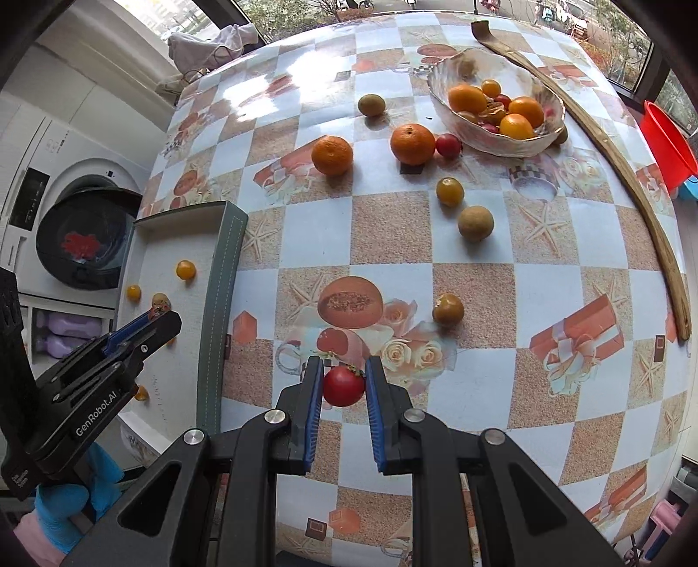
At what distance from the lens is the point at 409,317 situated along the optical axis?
19.3 centimetres

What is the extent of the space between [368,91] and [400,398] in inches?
11.95

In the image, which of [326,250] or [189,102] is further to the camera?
[189,102]

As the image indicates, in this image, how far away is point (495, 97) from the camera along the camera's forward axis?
0.17 m

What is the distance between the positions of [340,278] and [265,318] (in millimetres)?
76

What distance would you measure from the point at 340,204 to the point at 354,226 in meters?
0.03

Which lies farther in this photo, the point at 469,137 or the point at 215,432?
the point at 215,432

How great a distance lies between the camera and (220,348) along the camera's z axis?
0.761 feet

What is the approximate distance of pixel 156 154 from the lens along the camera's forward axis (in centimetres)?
86.5

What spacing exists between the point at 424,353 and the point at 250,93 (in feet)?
1.38

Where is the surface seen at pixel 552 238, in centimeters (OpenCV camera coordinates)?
(16.8, -4.8, 16.2)

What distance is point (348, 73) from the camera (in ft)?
0.82

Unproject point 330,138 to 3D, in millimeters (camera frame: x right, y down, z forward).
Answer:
(-11, -137, 202)

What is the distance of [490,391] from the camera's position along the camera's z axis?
0.541ft

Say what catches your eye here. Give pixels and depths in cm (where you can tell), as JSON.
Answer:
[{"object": "red basin", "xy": [665, 140]}, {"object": "tray", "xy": [223, 279], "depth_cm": 22.9}, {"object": "washing machine", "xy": [83, 244]}, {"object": "wooden stick", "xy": [628, 175]}]

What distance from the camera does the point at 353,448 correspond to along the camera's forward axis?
0.19 meters

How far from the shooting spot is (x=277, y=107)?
0.27 m

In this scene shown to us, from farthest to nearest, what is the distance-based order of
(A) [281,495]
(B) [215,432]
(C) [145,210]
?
1. (C) [145,210]
2. (B) [215,432]
3. (A) [281,495]
